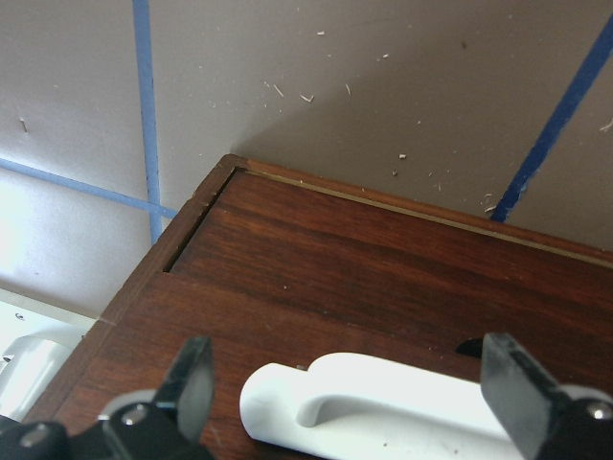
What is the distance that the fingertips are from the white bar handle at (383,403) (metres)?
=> 0.03 metres in a straight line.
